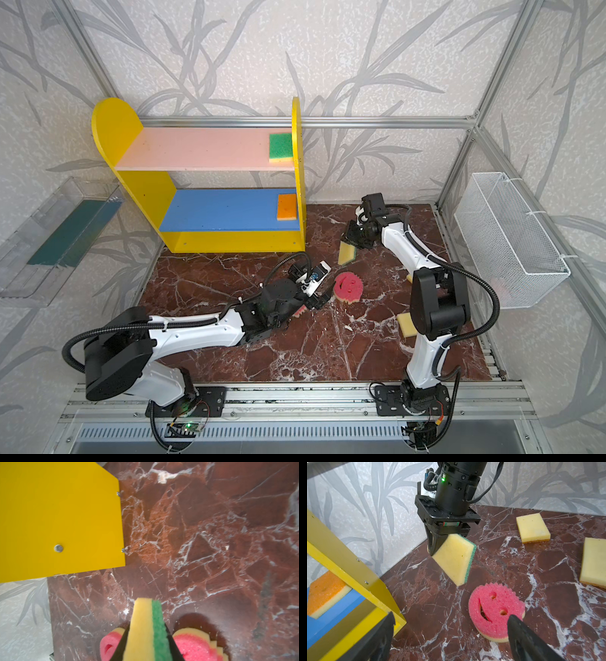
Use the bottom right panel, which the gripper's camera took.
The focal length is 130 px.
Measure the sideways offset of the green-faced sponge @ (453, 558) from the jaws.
The left-right offset of the green-faced sponge @ (453, 558) with respect to the end effector is 0.7 centimeters to the right.
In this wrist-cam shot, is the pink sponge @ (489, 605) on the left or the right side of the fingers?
Measured against the claw, the pink sponge @ (489, 605) lies right.
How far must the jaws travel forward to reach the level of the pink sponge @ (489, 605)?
The axial distance from the jaws to the pink sponge @ (489, 605) is 11.8 centimeters.
